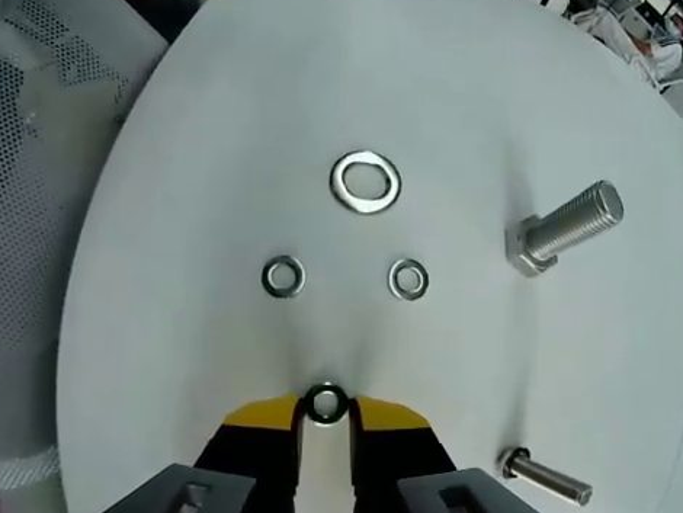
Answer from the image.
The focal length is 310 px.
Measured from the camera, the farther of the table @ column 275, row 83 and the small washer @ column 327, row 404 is the table.
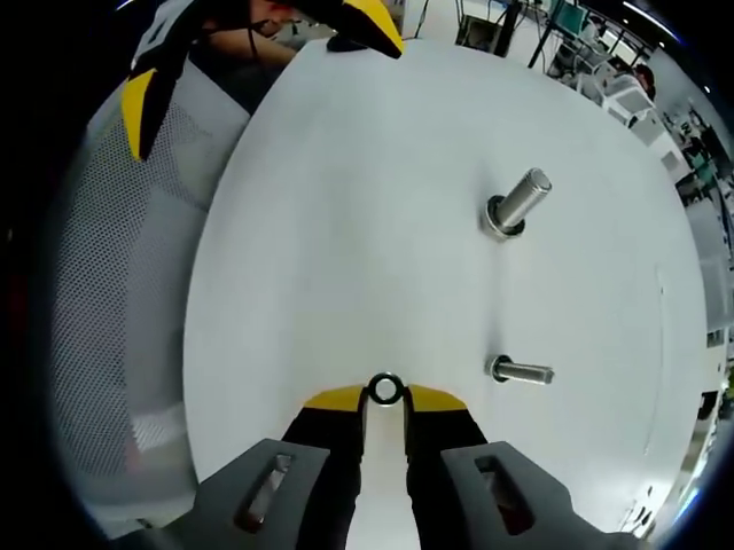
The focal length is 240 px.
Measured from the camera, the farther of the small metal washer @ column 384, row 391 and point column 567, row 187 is point column 567, row 187.
